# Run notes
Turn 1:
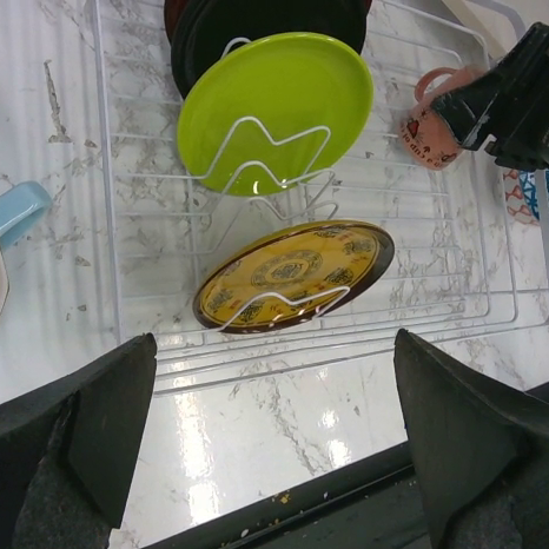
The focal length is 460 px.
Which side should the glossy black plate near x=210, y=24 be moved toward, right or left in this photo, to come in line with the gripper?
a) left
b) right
b
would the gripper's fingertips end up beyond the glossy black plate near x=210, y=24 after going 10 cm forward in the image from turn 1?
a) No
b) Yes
a
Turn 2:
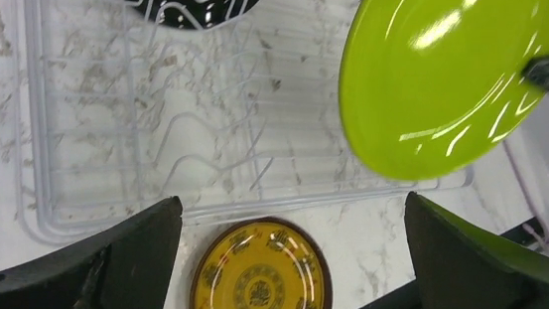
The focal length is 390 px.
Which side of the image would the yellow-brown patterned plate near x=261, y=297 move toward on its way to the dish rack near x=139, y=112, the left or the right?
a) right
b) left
b
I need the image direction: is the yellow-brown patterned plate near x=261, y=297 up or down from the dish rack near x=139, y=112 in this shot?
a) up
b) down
b
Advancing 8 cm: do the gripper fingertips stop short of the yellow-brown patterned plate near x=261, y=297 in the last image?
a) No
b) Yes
a
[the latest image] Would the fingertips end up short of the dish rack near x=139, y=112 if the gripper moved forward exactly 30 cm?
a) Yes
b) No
b
